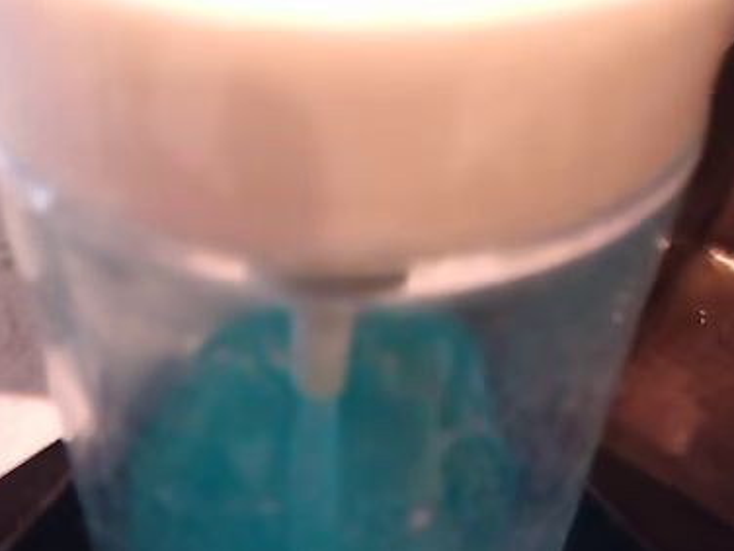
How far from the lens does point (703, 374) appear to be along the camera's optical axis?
0.517 metres

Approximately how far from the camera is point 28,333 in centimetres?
18.0

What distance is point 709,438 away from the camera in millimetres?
488

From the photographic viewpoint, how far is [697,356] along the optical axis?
1.722 feet

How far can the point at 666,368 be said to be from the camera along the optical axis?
518 mm

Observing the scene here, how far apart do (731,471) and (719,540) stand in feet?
1.358

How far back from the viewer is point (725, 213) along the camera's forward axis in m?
0.556

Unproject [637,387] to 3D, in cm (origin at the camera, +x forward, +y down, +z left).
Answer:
(50.9, 6.2, -15.0)

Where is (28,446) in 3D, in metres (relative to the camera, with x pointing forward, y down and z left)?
(0.160, 0.031, 0.062)

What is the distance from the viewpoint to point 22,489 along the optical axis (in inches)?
4.04

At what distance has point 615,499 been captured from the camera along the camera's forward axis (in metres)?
0.106

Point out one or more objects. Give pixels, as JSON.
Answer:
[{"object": "wide white cap", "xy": [336, 18]}]
